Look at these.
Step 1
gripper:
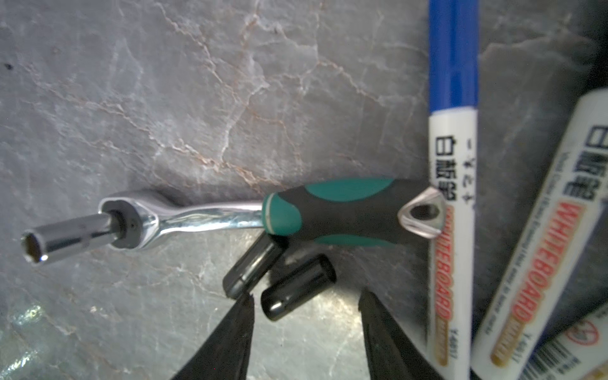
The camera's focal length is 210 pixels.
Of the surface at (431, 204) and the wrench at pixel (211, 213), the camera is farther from the wrench at pixel (211, 213).
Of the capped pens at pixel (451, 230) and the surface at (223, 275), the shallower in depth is the capped pens at pixel (451, 230).
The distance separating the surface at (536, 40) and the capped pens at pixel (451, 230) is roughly 6 cm.
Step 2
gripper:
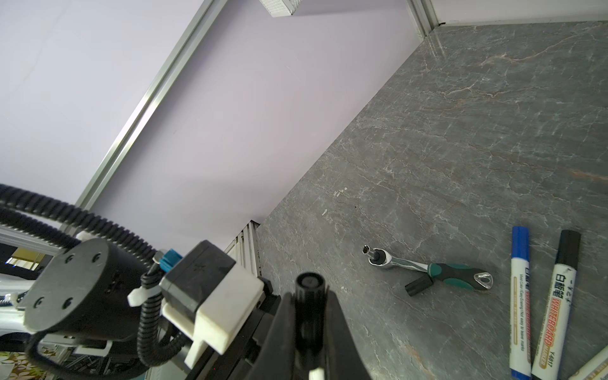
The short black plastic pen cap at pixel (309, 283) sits 8 cm from the camera.
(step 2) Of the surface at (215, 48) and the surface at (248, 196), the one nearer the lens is the surface at (215, 48).
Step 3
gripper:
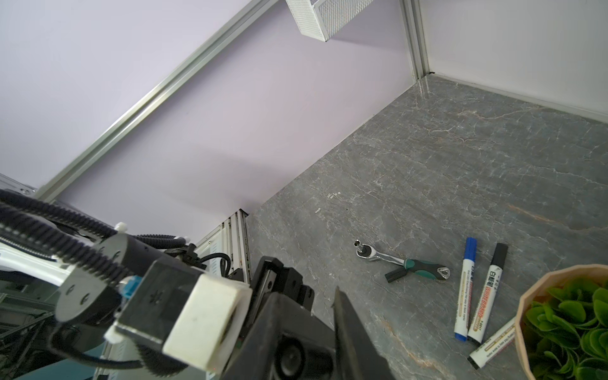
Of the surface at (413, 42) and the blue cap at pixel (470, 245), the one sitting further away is the surface at (413, 42).
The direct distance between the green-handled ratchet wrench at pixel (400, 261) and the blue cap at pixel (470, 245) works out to 11 cm.
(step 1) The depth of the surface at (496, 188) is 8 cm.
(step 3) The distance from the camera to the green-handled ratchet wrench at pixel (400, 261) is 37 cm.
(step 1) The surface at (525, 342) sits 7 cm from the camera.
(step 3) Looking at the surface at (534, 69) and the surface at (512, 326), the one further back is the surface at (534, 69).
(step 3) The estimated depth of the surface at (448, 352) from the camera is 29 cm.
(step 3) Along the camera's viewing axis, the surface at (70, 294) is 13 cm out.
